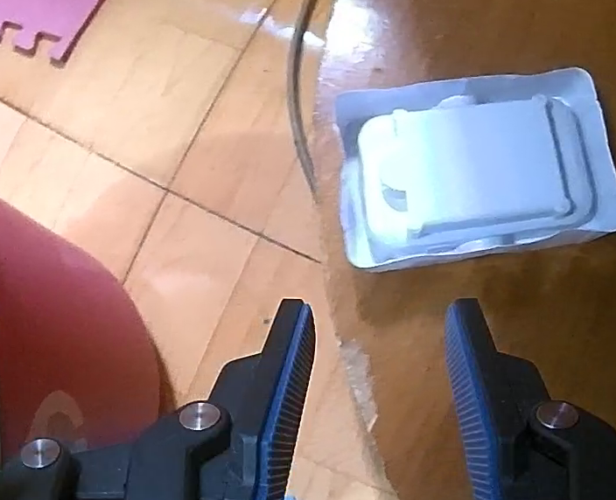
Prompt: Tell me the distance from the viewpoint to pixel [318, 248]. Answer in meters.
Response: 0.374 m, roughly.

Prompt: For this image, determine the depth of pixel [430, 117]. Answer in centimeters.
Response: 21.8 cm or so.

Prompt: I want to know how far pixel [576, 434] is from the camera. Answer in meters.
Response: 0.074 m, roughly.

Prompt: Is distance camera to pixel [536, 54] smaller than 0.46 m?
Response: Yes

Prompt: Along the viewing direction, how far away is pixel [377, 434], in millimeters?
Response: Somewhere near 231 mm.

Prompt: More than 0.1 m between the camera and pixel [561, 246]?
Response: Yes

